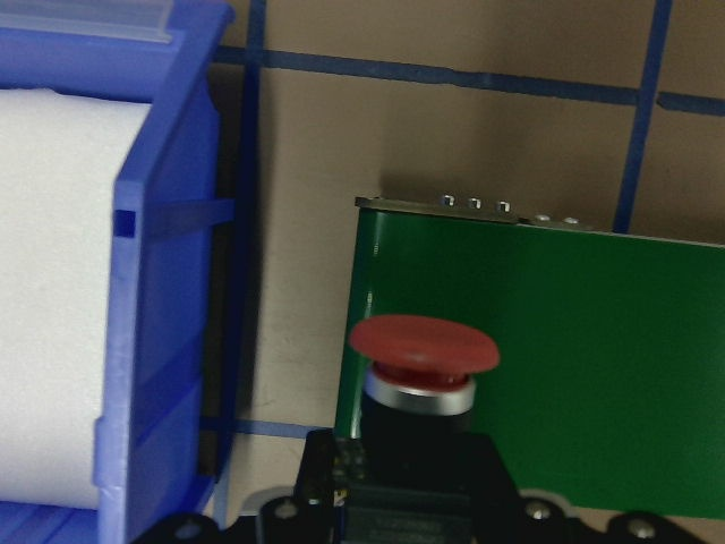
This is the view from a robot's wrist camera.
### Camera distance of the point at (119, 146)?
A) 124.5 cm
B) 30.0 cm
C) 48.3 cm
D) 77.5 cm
B) 30.0 cm

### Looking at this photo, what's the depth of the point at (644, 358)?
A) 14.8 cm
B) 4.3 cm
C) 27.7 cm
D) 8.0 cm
C) 27.7 cm

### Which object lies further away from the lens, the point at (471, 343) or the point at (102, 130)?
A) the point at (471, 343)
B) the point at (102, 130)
B) the point at (102, 130)

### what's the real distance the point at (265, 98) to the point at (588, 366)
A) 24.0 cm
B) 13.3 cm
A) 24.0 cm

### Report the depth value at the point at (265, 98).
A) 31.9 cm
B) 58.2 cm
A) 31.9 cm

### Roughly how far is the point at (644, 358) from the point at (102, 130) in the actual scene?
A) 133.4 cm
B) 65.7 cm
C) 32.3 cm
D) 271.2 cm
C) 32.3 cm

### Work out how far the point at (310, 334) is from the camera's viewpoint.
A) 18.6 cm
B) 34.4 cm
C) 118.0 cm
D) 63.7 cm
B) 34.4 cm

